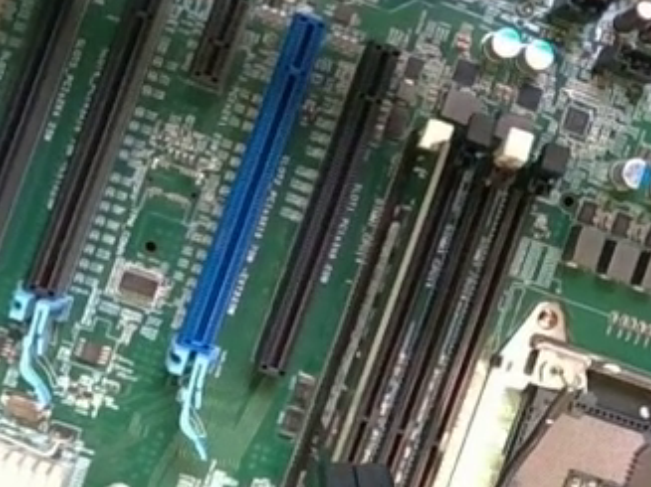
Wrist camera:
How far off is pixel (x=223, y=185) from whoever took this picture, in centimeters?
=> 20.8 cm
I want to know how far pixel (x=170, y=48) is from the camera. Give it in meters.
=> 0.204 m
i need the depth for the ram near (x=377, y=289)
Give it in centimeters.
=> 20.3 cm
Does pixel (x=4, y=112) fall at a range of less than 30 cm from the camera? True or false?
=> True
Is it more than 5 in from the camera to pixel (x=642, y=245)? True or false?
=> True
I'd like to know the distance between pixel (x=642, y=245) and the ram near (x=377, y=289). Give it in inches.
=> 3.1 in
